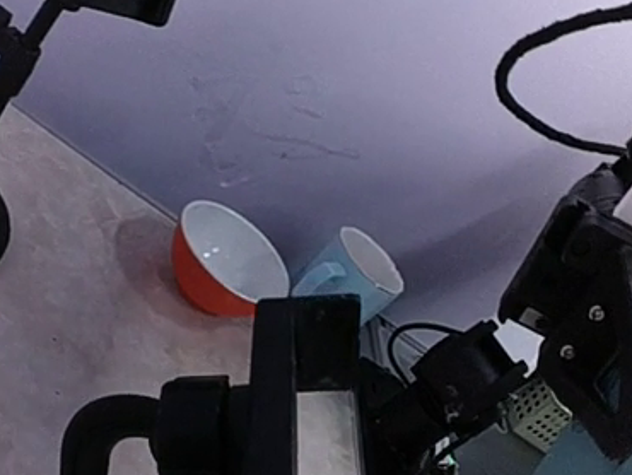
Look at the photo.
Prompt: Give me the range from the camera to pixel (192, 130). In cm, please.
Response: Around 63.0 cm.

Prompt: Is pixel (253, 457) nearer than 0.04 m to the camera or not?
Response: No.

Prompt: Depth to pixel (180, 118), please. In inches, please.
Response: Around 24.5 in.

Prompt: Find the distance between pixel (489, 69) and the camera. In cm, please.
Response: Around 60.3 cm.

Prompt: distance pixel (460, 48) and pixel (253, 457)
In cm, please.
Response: Around 56.9 cm.

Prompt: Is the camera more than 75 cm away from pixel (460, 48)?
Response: No.

